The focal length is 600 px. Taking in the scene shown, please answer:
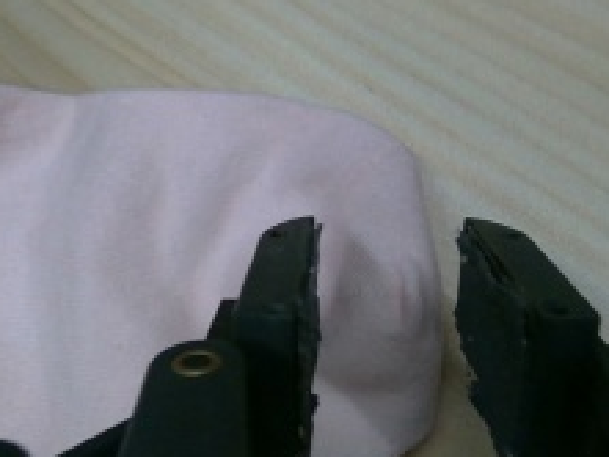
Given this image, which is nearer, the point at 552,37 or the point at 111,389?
the point at 111,389

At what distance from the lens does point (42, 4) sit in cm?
16.3

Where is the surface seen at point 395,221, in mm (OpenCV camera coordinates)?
(18, -1, 119)

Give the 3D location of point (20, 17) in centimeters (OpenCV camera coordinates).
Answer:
(-7.5, -5.6, 16.3)

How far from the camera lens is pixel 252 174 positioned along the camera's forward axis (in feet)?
0.41

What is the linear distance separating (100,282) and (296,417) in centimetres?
7.4

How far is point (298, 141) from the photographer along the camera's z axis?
132mm

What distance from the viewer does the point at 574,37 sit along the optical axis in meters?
0.14

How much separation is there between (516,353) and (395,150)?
68 millimetres

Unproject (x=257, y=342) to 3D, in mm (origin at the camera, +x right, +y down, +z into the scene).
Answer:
(-5, 13, 71)

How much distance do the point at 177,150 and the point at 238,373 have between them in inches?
3.31

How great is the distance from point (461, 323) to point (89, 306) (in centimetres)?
7.8

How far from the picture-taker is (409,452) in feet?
0.37

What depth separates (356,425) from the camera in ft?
0.38

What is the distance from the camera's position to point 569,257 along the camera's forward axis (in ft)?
0.40

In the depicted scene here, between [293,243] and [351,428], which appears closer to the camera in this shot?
[293,243]

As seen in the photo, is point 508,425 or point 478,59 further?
point 478,59

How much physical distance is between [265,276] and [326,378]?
48 millimetres

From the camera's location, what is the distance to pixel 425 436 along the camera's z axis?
113mm

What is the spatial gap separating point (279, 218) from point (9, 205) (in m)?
0.07

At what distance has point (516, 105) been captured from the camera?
133 millimetres

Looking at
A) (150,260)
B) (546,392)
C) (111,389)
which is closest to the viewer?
(546,392)

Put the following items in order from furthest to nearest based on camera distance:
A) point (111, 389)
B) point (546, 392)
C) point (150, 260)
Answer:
point (150, 260)
point (111, 389)
point (546, 392)
